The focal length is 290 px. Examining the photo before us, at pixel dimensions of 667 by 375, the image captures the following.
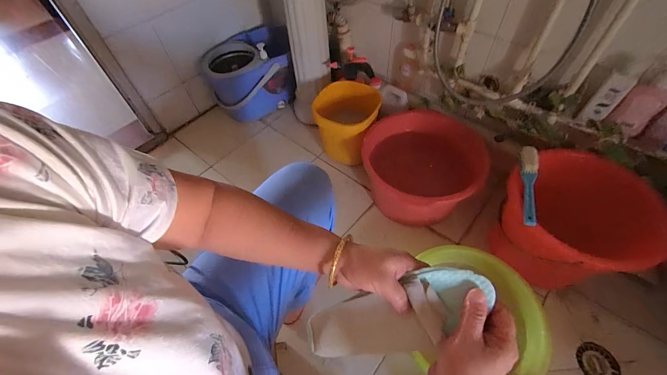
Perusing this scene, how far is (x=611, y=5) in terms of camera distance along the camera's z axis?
23.20 inches

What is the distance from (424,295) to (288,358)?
57.3 cm

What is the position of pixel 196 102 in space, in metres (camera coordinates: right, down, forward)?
(-0.612, -0.379, 1.299)

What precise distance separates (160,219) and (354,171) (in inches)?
33.91

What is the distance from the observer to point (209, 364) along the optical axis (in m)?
0.242

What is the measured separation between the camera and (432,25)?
0.809 m

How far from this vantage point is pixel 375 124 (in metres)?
0.989

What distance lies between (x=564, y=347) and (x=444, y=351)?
0.699 meters

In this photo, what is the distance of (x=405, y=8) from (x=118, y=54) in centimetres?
102.4

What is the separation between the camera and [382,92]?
1041 mm

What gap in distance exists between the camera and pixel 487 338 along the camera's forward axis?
0.934ft

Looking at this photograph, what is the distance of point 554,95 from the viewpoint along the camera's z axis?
73.5 cm

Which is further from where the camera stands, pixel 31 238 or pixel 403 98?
pixel 403 98

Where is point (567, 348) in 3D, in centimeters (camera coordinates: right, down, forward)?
(59.7, 41.0, 74.0)

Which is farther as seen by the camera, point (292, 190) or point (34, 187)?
point (292, 190)

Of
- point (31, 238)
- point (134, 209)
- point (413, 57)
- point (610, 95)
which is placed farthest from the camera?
point (413, 57)

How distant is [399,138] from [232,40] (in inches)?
32.11

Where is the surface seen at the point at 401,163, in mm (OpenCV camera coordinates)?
(270, -95, 1160)

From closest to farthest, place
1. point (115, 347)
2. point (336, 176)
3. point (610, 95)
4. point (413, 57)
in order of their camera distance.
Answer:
point (115, 347) → point (610, 95) → point (413, 57) → point (336, 176)

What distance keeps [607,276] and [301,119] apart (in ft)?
3.792

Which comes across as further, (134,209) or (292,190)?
(292,190)

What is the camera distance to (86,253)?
0.192 meters

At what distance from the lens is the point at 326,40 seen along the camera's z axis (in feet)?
3.450
